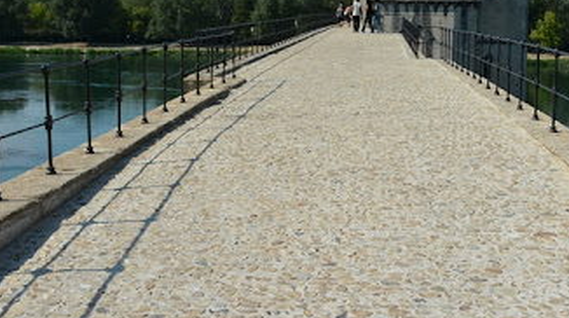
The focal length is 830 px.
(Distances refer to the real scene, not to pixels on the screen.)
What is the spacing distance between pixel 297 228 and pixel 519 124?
5.36 meters

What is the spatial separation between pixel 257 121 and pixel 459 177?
413 centimetres

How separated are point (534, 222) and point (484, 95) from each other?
319 inches

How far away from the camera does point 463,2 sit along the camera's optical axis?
49050mm

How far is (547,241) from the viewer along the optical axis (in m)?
5.45

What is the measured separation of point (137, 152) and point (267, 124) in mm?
2239

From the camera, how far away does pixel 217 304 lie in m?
4.45

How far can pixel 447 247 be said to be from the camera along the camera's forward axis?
537 centimetres

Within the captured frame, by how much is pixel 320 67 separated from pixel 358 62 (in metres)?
2.01

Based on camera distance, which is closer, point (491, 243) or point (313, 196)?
point (491, 243)

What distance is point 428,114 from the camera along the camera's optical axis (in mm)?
11614

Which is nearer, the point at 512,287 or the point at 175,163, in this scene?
the point at 512,287

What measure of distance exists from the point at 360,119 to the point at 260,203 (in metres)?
4.72

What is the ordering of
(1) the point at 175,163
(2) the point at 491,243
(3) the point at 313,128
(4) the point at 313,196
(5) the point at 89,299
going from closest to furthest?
(5) the point at 89,299
(2) the point at 491,243
(4) the point at 313,196
(1) the point at 175,163
(3) the point at 313,128

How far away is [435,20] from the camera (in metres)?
48.4

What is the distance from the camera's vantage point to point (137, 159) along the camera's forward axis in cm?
850

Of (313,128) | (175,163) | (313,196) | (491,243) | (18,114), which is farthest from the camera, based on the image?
(18,114)

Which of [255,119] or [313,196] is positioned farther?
[255,119]

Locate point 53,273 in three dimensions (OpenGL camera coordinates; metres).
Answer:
(-1.34, -0.66, -5.04)

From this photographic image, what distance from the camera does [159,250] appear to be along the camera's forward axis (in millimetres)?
5413

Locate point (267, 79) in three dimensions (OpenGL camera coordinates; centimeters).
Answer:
(-33, 163, -1709)

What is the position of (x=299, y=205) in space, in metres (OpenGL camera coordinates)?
(0.12, -0.36, -6.50)

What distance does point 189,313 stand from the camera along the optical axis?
171 inches
